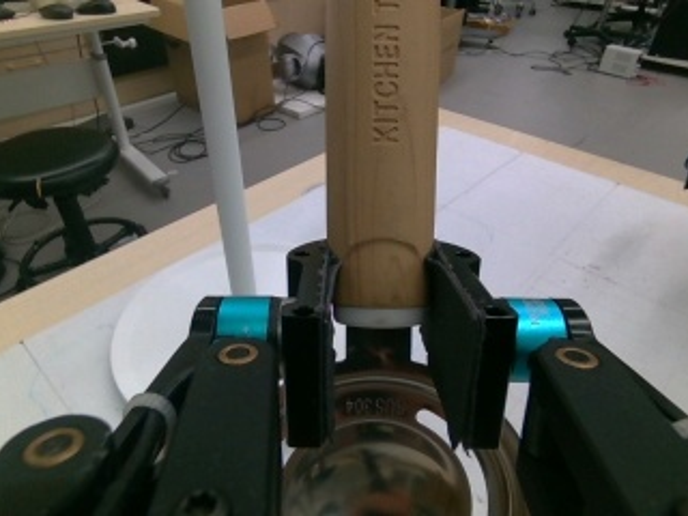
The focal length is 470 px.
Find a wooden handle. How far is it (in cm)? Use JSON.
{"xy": [381, 63], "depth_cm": 9.5}
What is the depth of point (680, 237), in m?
0.482
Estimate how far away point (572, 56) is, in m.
3.285
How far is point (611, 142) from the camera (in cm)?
218.0
